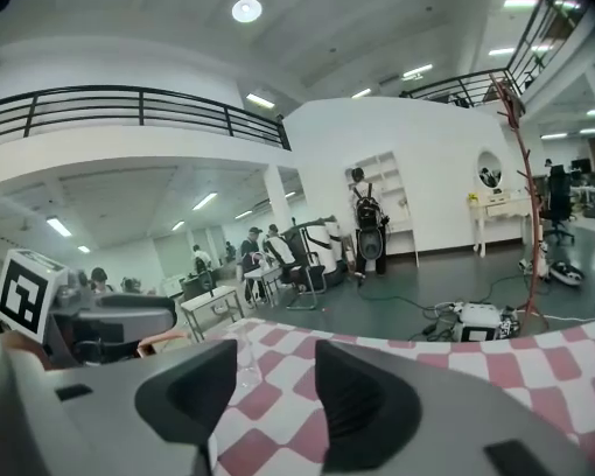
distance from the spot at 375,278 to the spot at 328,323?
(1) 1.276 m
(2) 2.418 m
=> (1) 1.276 m
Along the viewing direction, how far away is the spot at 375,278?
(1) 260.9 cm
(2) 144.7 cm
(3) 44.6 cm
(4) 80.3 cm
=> (1) 260.9 cm
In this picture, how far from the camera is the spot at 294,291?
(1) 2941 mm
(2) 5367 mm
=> (1) 2941 mm
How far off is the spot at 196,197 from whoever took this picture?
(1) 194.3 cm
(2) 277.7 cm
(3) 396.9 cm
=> (3) 396.9 cm
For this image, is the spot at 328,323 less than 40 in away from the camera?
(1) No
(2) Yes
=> (1) No
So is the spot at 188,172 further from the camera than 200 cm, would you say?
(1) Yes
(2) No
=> (1) Yes
